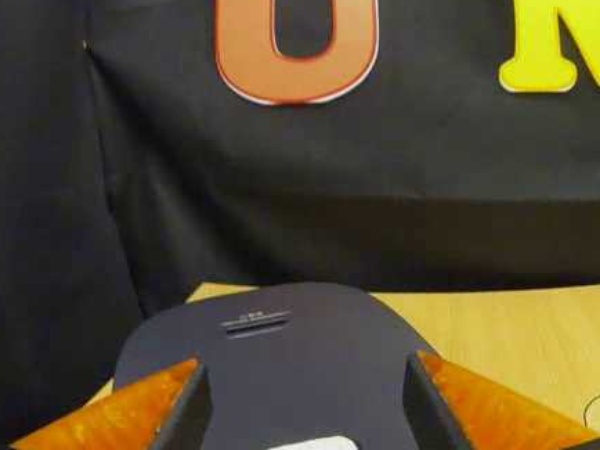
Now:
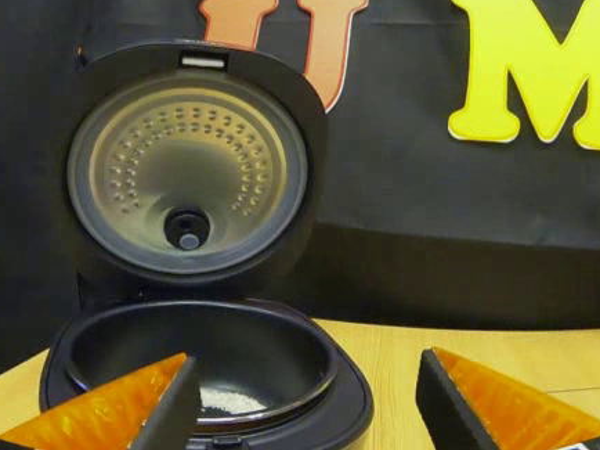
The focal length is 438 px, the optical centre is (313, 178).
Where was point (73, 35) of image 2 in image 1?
[75, 29]
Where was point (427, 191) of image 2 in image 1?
[487, 152]
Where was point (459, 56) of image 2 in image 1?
[502, 0]
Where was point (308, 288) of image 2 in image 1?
[371, 263]
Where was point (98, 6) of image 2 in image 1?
out of view
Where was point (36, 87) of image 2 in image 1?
[48, 92]
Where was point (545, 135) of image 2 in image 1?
out of view
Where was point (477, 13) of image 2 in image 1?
out of view
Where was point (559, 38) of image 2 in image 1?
out of view
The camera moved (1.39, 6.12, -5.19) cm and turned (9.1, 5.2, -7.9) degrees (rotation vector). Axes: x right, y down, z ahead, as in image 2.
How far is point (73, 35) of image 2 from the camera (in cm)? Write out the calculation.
Match in image 1: (75, 29)
Lens distortion: too large to triangulate
Depth ≈ 80.3 cm
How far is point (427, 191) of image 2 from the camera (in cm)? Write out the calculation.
Match in image 1: (487, 152)
Lens distortion: too large to triangulate
Depth ≈ 65.9 cm
